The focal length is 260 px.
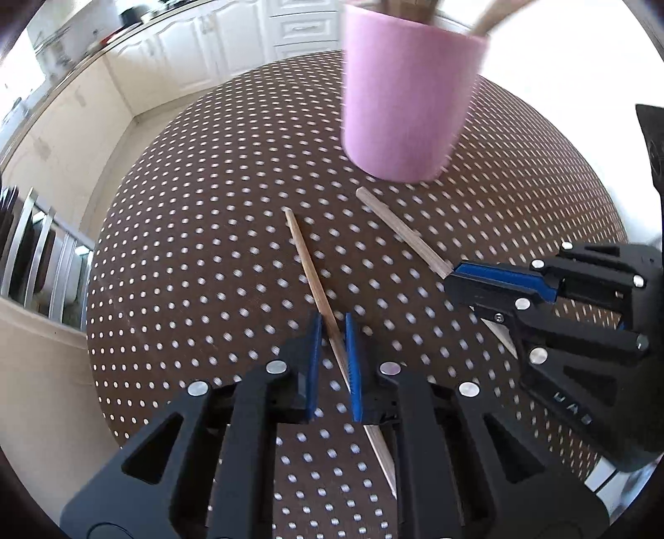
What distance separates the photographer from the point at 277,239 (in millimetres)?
145

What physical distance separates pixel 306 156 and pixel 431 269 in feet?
0.373

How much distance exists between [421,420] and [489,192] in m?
0.167

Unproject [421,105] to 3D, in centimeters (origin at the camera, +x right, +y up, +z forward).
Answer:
(4.3, 7.4, 10.7)

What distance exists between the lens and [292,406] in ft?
0.213

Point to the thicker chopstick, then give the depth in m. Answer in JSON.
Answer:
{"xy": [398, 228], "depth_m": 0.142}

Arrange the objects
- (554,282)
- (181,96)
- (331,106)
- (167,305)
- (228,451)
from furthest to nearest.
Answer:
(181,96), (331,106), (167,305), (554,282), (228,451)

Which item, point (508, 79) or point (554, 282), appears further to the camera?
point (508, 79)

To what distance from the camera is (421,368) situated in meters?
0.112

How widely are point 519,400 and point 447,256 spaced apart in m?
0.099

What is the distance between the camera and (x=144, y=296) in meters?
0.132

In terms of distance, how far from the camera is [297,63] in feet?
0.818

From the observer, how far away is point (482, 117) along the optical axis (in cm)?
20.6

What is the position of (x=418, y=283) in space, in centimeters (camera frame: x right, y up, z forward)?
(4.5, -1.5, 13.2)

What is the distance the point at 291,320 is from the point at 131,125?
2106 mm

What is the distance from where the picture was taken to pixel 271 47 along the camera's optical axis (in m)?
1.161

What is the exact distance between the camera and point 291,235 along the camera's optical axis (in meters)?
0.146

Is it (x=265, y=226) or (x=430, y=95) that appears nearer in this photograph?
(x=430, y=95)
